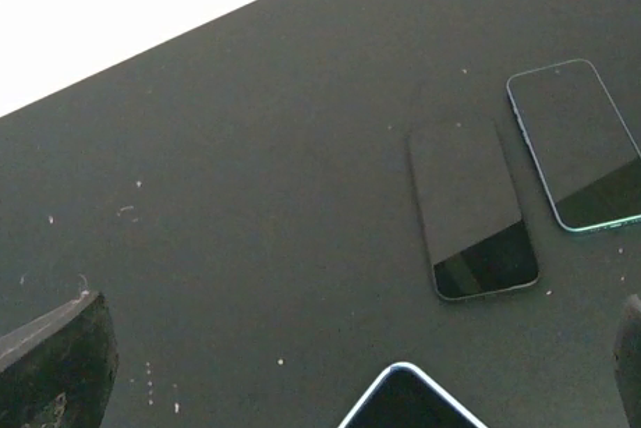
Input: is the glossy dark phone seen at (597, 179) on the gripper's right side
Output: yes
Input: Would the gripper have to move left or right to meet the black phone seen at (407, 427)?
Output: right
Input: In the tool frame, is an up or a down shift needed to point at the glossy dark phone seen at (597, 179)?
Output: down
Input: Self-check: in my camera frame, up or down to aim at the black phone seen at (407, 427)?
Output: down
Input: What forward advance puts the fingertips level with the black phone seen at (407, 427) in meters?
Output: 0.140 m
